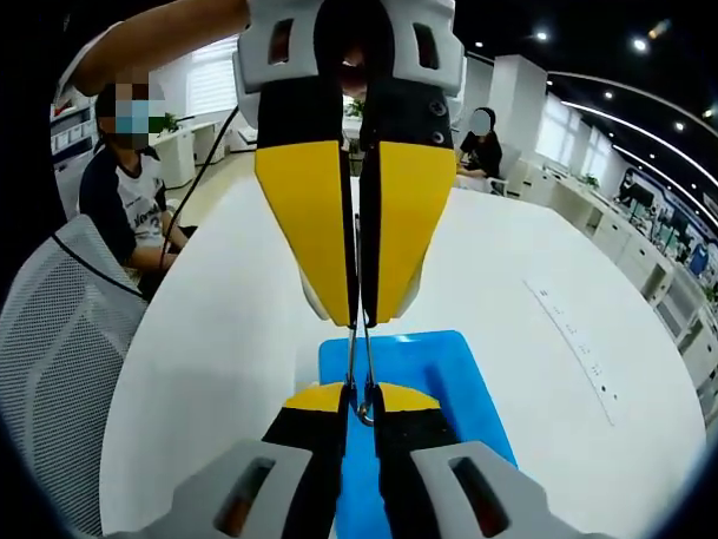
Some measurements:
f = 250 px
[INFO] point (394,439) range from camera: 6.2cm
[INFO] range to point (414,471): 4.6cm
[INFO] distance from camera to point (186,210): 200.4cm
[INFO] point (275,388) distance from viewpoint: 19.2cm
